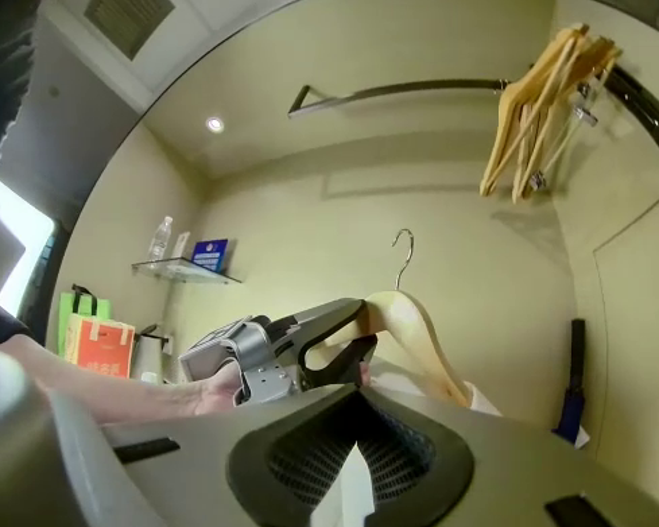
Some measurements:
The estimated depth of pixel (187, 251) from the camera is 0.948 meters.
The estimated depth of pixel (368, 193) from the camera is 0.692 meters.
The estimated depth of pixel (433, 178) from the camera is 0.616 meters.
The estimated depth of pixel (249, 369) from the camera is 0.131 meters.
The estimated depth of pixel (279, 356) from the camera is 0.147 meters.
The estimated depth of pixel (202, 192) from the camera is 1.157 meters.
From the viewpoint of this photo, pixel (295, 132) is 0.851 meters away.
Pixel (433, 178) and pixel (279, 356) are 0.706 meters apart.
